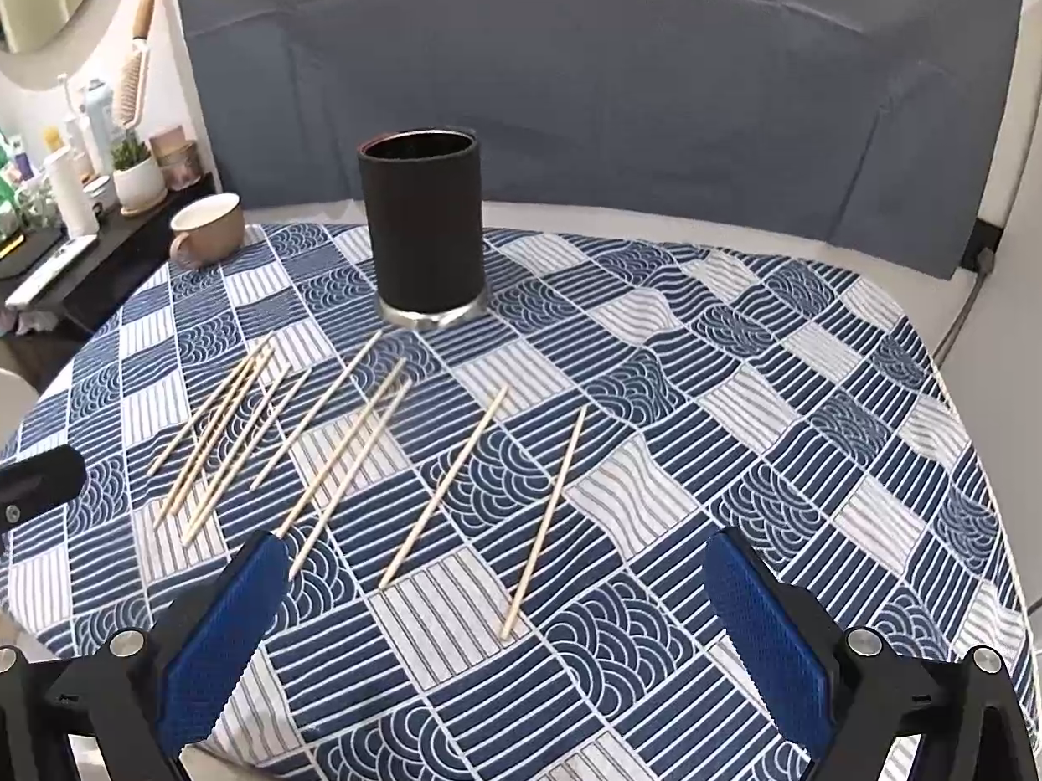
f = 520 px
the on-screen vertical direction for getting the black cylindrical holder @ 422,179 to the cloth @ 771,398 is down
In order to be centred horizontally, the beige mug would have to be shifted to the right.
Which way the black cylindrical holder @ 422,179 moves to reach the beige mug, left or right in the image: left.
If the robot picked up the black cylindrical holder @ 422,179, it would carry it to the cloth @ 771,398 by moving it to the right in the frame.
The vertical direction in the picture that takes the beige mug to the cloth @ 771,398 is down.
